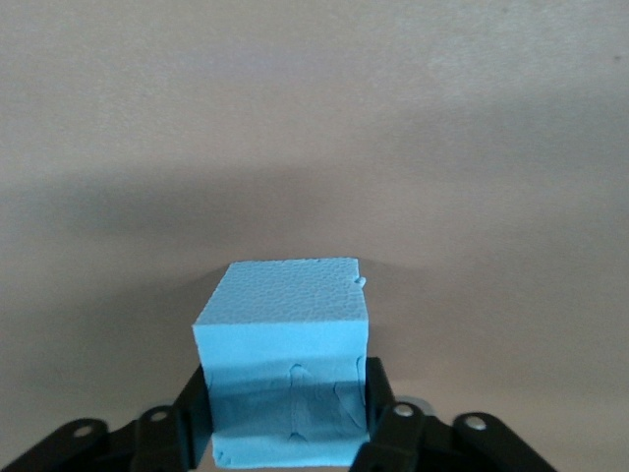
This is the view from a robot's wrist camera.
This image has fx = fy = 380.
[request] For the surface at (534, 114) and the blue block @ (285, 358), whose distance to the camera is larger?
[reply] surface at (534, 114)
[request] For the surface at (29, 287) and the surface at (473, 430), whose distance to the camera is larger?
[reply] surface at (29, 287)
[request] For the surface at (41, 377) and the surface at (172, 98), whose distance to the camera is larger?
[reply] surface at (41, 377)
